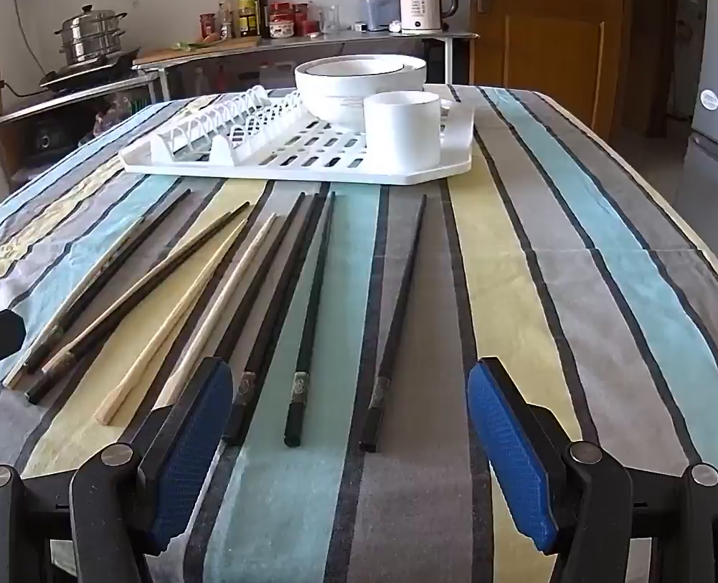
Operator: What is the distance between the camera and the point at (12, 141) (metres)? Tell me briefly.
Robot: 1.261 meters.
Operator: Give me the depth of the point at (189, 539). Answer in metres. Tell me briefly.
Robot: Close to 0.140 meters.
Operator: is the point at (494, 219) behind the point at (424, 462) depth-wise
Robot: Yes.
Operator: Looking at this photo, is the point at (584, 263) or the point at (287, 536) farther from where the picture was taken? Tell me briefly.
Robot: The point at (584, 263) is more distant.
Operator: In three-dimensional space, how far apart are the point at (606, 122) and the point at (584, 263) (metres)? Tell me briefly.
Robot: It comes to 1.913 meters.
